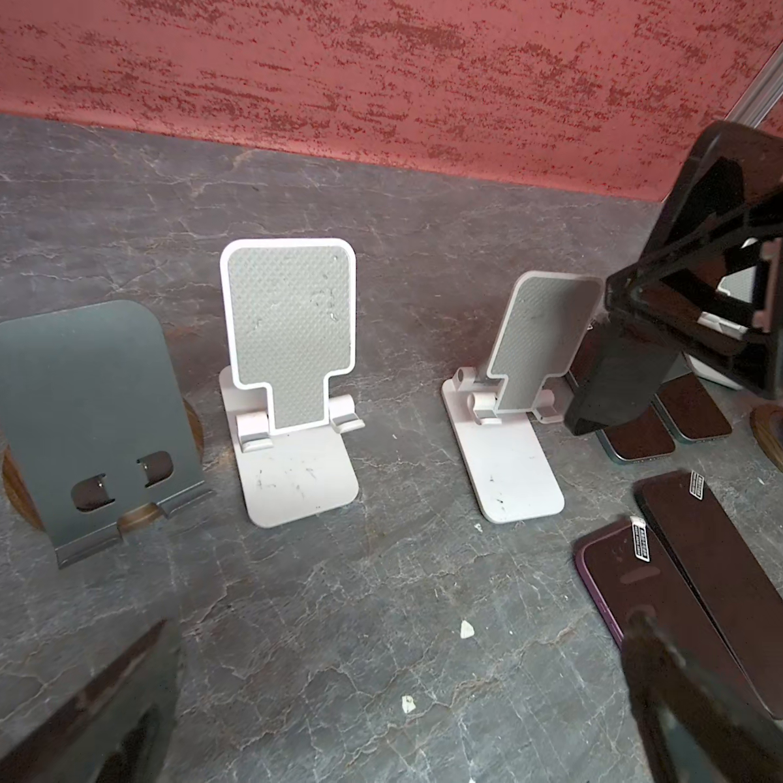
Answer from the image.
What's the range from the camera to the dark grey stand @ column 87, row 413? Use a full sentence.
The camera sees the dark grey stand @ column 87, row 413 at a depth of 7.8 in.
The dark phone @ column 643, row 438 right of the gripper? Write 1 for yes and 0 for no.
1
Left or right of the gripper: the dark grey stand @ column 87, row 413? Use a full sentence.
Compared with the jaws, the dark grey stand @ column 87, row 413 is off to the left.
After going 20 in forward, am I still short of the dark phone @ column 643, row 438? Write 1 for yes and 0 for no.
0
